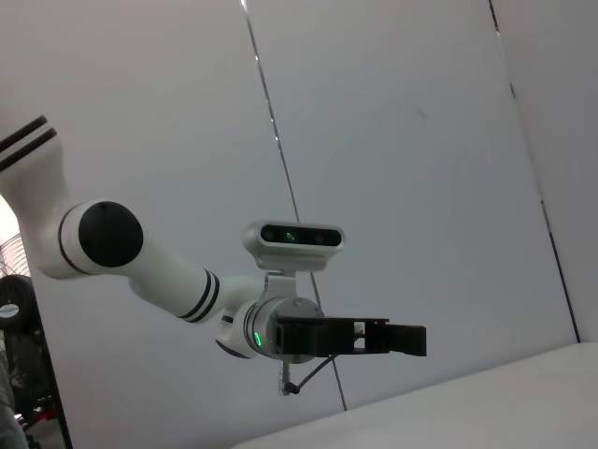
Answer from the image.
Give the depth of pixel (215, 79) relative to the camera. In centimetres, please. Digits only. 86.9
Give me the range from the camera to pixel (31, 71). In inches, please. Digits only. 32.5
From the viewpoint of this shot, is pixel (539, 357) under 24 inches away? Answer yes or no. no
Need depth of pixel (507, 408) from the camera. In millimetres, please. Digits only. 770
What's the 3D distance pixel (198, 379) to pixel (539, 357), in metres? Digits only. 0.547
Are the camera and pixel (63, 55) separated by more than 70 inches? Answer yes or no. no
